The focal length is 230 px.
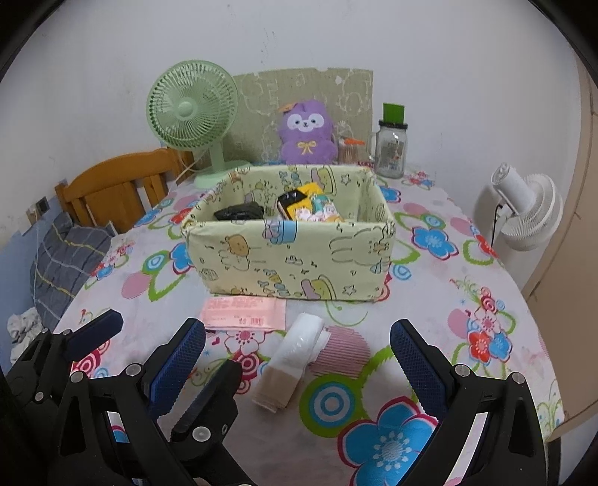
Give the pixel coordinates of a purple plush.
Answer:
(305, 135)

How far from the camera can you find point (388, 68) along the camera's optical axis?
435 millimetres

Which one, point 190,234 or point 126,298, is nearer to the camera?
point 190,234

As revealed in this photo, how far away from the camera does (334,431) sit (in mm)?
139

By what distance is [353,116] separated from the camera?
546mm

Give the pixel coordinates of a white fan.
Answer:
(530, 209)

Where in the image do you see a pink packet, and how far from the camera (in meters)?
(243,314), 0.223 meters

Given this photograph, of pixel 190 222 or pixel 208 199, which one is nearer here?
pixel 190 222

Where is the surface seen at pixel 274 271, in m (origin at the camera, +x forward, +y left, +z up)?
(0.215, 0.021, -0.014)

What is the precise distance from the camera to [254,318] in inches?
8.61

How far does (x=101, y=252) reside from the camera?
663 millimetres

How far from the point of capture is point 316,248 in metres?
0.191

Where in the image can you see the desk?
(467, 269)

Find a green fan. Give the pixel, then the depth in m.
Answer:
[194,112], 0.368 m

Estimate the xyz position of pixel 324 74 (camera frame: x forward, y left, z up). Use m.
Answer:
(0.475, -0.073, 0.490)

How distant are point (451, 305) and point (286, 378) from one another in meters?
0.198

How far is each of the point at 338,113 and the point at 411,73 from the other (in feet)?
0.849

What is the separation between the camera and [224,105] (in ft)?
1.256

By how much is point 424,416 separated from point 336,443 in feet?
0.249

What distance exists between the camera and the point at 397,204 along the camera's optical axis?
40.3cm

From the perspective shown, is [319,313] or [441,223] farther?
[441,223]

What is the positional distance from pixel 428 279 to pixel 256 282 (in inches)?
8.10

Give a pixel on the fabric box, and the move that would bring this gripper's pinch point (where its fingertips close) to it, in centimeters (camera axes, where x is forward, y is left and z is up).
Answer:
[292, 257], offset (7.2, 0.6, 3.5)
